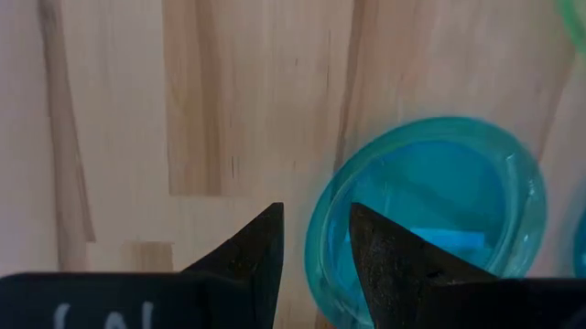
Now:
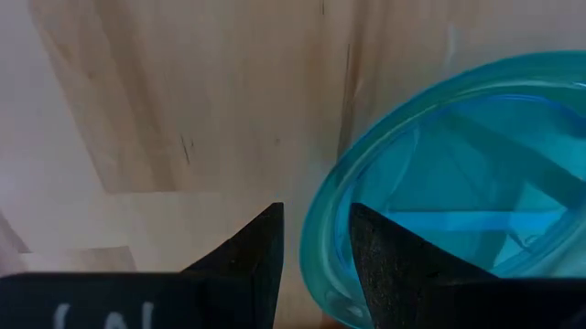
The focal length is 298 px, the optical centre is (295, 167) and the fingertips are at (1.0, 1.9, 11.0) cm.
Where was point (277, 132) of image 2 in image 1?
[294, 157]
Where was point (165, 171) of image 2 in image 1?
[216, 180]
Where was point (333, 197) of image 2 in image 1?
[329, 209]
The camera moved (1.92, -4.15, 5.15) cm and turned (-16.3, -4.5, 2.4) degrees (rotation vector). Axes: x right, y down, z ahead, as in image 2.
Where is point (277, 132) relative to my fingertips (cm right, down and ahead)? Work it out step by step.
In image 1: (294, 157)
Lens distortion: small
Without the rotation = (294, 157) rotated by (16.3, 4.5, -2.4) degrees = (316, 68)
Shift in y = 68 − 132 = -64 px
Pixels from centre = 68 − 167 = -99 px
Depth = (focal length × move down − pixels from centre × move ahead) ÷ shift = (298 × (-4.15) − (-99) × 5.15) ÷ (-64) = (-1236.7 − (-509.85)) ÷ (-64) = -726.85 ÷ (-64) = 11.4 cm
Right of the camera = (x − centre x) × depth ÷ focal length = (277 − 295) × 11.4 ÷ 298 = -0.7 cm
Down from the camera = (y − centre y) × depth ÷ focal length = (132 − 167) × 11.4 ÷ 298 = -1.3 cm
Offset = (right, down, depth) − fingertips = (-0.7, -1.3, 11.4) − (1.0, 1.9, 11.0) = (-1.7, -3.2, 0.4) cm
Would the fingertips close on that exact spot? no
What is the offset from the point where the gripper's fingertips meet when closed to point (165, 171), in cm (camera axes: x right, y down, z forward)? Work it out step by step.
In image 1: (216, 180)
Lens distortion: small
Without the rotation = (216, 180) rotated by (16.3, 4.5, -2.4) degrees = (238, 97)
Shift in y = 97 − 171 = -74 px
Pixels from centre = 97 − 167 = -70 px
Depth = (focal length × move down − pixels from centre × move ahead) ÷ shift = (298 × (-4.15) − (-70) × 5.15) ÷ (-74) = (-1236.7 − (-360.5)) ÷ (-74) = -876.2 ÷ (-74) = 11.8 cm
Right of the camera = (x − centre x) × depth ÷ focal length = (165 − 295) × 11.8 ÷ 298 = -5.1 cm
Down from the camera = (y − centre y) × depth ÷ focal length = (171 − 167) × 11.8 ÷ 298 = 0.2 cm
Offset = (right, down, depth) − fingertips = (-5.1, 0.2, 11.8) − (1.0, 1.9, 11.0) = (-6.1, -1.7, 0.8) cm
Would the fingertips close on that exact spot? no
